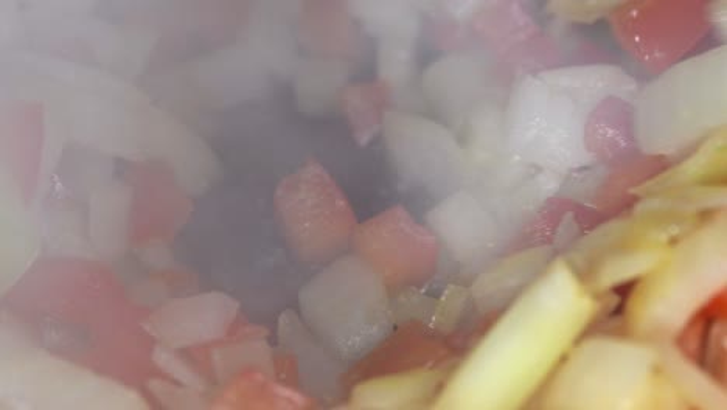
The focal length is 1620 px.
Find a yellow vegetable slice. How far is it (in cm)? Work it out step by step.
Pixel: (508, 278)
Endpoints: (476, 303), (550, 247)
Apparent span = √((550 − 476)² + (303 − 247)²) = 93 px
Physical span ≈ 1.0 cm
Depth = focal length × physical span / apparent span = 1620 × 1.0 / 93 = 17.4 cm
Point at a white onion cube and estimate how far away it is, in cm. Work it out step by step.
Pixel: (347, 308)
Endpoints: (330, 266), (365, 353)
Apparent span = √((365 − 330)² + (353 − 266)²) = 94 px
Physical span ≈ 1.1 cm
Depth = focal length × physical span / apparent span = 1620 × 1.1 / 94 = 19.0 cm
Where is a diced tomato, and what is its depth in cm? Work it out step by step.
Pixel: (401, 353)
Endpoints: (344, 375), (443, 337)
Apparent span = √((443 − 344)² + (375 − 337)²) = 106 px
Physical span ≈ 1.2 cm
Depth = focal length × physical span / apparent span = 1620 × 1.2 / 106 = 18.3 cm
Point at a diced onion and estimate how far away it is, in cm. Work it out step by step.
Pixel: (560, 114)
Endpoints: (514, 152), (614, 66)
Apparent span = √((614 − 514)² + (152 − 66)²) = 132 px
Physical span ≈ 1.6 cm
Depth = focal length × physical span / apparent span = 1620 × 1.6 / 132 = 19.6 cm
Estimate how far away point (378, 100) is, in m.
0.211
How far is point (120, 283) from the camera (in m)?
0.189
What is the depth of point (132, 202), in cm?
19.7
